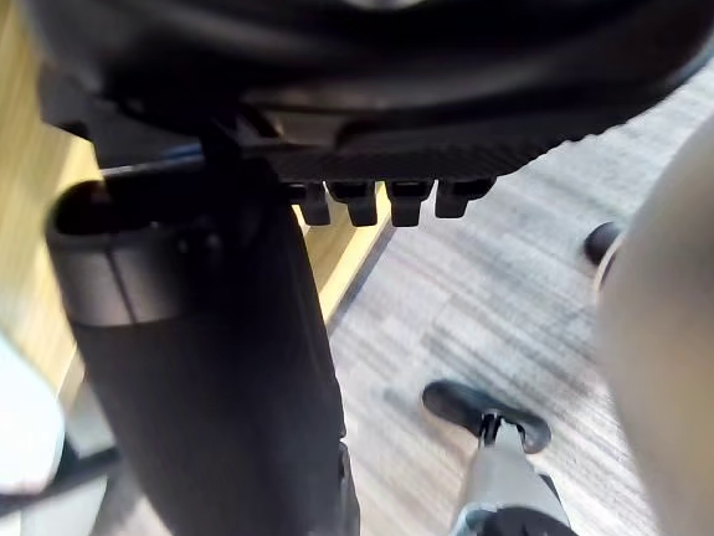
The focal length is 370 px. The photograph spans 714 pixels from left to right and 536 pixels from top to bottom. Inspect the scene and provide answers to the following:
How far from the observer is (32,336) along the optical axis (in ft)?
0.868

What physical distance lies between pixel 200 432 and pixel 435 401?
0.556 m

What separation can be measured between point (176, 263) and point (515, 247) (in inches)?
22.21

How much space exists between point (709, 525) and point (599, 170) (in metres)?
0.484

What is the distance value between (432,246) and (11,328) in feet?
1.645

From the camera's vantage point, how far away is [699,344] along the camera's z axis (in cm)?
14.3

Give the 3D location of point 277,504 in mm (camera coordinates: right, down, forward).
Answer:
(-13, 39, 59)

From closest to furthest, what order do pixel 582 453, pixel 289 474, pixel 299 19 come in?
pixel 299 19 < pixel 289 474 < pixel 582 453

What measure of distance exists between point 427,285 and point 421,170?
539mm

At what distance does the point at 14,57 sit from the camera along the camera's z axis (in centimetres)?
28.4

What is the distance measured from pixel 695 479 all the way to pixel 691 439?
0.015 metres

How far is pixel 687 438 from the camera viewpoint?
142 mm

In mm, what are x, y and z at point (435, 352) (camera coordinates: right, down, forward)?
(127, 138, 588)

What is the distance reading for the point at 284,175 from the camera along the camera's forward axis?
0.065m

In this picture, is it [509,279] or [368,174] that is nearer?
[368,174]

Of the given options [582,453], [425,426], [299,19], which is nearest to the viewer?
[299,19]

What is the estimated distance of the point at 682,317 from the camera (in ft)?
0.508

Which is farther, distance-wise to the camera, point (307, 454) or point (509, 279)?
point (509, 279)

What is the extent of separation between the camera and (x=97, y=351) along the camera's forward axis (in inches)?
1.82

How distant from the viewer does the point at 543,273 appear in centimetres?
52.9

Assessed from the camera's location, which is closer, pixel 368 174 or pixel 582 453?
pixel 368 174

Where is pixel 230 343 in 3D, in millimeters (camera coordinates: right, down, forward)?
(-17, 10, 50)

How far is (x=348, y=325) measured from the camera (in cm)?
65.4
